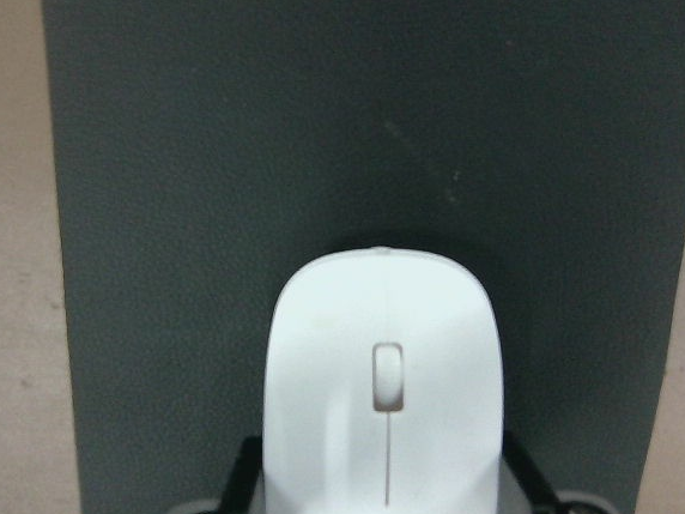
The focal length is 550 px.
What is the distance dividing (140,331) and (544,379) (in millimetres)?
110

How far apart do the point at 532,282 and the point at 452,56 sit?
6.1cm

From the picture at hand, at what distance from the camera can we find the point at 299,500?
0.137 m

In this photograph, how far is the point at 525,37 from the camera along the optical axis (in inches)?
5.22

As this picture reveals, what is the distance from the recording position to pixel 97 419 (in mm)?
152

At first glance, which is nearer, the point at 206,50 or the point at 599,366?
the point at 206,50

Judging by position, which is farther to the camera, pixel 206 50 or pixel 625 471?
pixel 625 471

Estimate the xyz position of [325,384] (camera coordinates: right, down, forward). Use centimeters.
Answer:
(-0.4, 3.1, 13.7)

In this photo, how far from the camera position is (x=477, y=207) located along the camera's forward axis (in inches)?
5.55

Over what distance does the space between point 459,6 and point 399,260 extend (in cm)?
6.2

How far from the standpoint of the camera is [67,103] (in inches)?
5.25

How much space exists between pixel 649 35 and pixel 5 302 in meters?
0.175

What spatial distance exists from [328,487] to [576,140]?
0.348 feet

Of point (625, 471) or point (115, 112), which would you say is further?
point (625, 471)

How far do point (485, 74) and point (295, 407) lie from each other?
0.094 meters

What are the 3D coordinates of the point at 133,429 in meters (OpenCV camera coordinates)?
(-0.058, 0.048, 0.153)

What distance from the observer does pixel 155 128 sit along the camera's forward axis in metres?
0.135

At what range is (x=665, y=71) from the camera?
0.135 meters

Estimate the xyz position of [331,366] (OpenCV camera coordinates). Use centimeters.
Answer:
(-0.3, 2.7, 13.6)

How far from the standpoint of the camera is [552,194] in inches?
5.55

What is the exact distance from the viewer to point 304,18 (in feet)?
0.429
